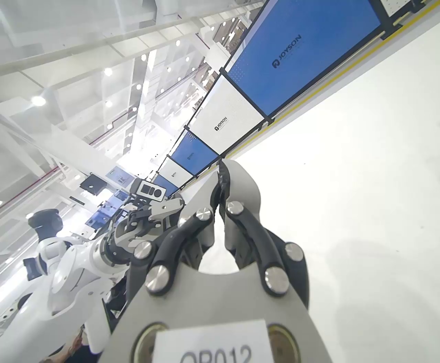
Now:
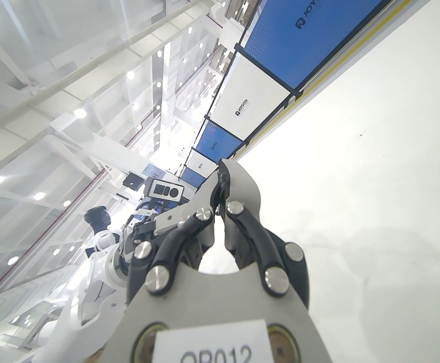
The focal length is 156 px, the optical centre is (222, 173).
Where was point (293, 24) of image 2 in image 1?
[270, 63]
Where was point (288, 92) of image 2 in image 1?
[262, 118]
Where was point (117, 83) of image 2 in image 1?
[90, 77]
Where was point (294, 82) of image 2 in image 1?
[267, 110]
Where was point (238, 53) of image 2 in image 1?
[222, 75]
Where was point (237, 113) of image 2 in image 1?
[216, 128]
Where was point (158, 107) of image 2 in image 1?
[134, 109]
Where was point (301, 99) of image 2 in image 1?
[273, 125]
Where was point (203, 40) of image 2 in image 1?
[190, 55]
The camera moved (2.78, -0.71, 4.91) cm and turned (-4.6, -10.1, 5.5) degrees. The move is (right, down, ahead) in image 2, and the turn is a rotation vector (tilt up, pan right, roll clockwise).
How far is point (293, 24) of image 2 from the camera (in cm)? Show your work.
Same point in image 1: (270, 63)
Lens distortion: small
Corrected for the turn = (270, 63) rotated by (4.6, 10.1, -5.5) degrees = (293, 28)
Disparity in y = 28 - 24 = 4 px, too small to triangulate
Depth by eye ≈ 166.7 cm
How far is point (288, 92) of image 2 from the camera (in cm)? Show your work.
Same point in image 1: (262, 118)
Lens distortion: small
Corrected for the turn = (262, 118) rotated by (4.6, 10.1, -5.5) degrees = (288, 94)
Disparity in y = 94 - 92 = 2 px, too small to triangulate
Depth by eye ≈ 224.7 cm
